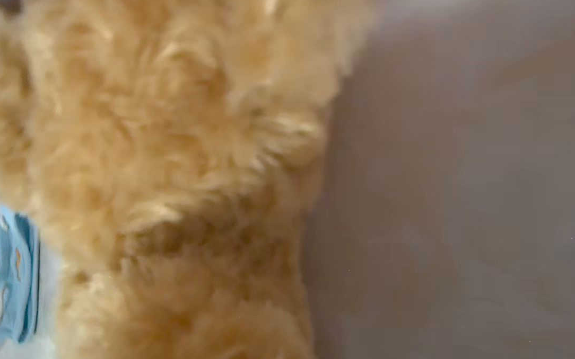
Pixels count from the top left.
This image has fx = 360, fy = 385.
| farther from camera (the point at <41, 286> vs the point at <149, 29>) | the point at <41, 286> |
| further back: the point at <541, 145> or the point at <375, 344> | the point at <375, 344> |
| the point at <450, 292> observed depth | 0.103 m |
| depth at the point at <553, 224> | 0.091 m |
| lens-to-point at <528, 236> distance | 0.094 m |
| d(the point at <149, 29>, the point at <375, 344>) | 0.103 m |
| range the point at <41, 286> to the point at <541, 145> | 0.444 m |
